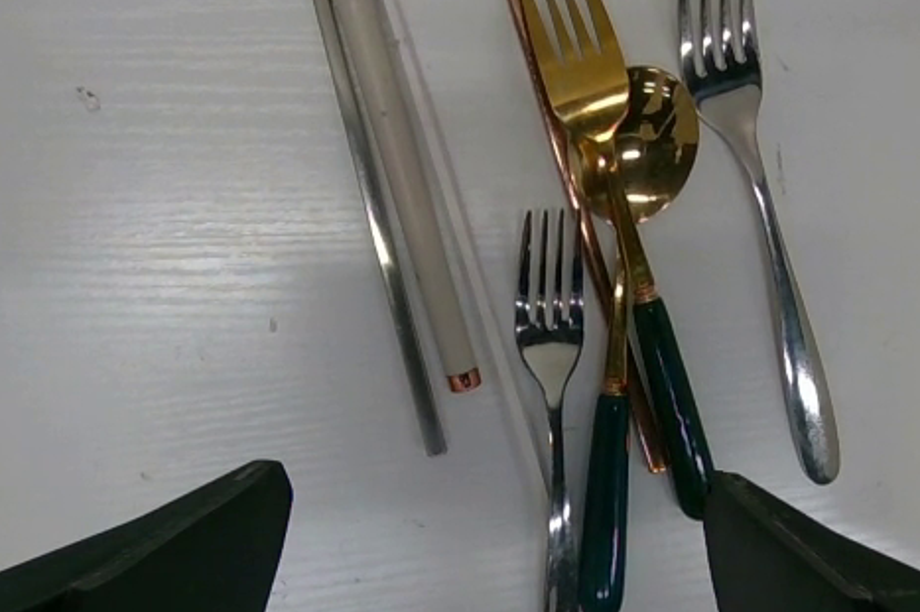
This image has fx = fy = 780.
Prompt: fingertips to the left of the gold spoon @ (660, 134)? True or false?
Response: true

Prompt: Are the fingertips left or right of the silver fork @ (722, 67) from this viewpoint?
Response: left

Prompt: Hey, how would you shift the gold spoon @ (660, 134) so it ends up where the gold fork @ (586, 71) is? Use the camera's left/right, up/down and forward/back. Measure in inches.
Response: 0.9 in to the left, 0.7 in up and 0.0 in back

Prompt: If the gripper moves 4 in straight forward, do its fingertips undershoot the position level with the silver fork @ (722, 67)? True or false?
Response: true

